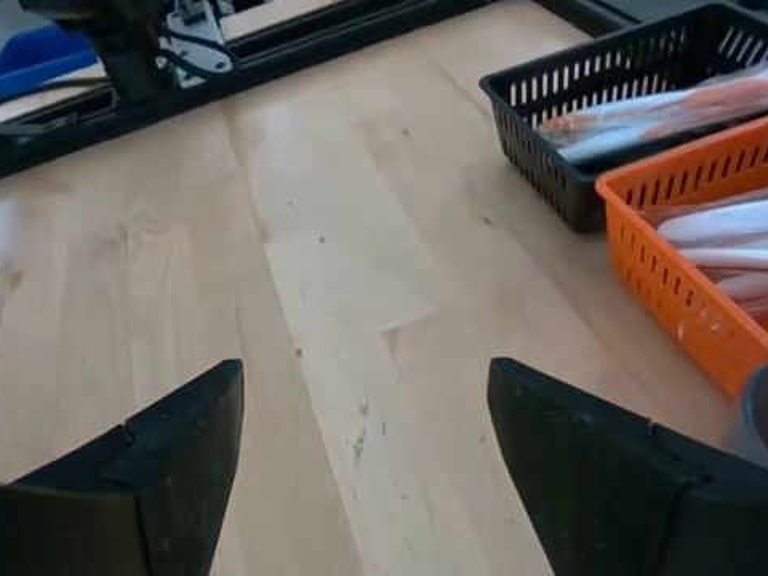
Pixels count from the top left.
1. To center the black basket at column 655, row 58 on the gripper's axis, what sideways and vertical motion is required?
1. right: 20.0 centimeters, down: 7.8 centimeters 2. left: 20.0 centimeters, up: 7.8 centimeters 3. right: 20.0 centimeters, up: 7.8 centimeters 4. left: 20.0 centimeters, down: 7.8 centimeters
3
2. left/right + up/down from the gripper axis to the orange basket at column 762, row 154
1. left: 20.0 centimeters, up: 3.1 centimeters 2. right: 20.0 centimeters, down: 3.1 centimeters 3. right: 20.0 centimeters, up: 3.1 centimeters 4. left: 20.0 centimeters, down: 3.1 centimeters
3
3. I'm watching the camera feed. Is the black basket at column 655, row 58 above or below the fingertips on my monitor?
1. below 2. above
2
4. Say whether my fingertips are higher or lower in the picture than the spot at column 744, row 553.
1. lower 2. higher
2
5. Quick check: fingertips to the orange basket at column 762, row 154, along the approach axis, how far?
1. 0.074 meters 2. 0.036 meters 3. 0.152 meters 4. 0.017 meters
3
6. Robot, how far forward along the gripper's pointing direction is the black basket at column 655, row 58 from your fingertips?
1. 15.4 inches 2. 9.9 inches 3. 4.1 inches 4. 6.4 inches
2
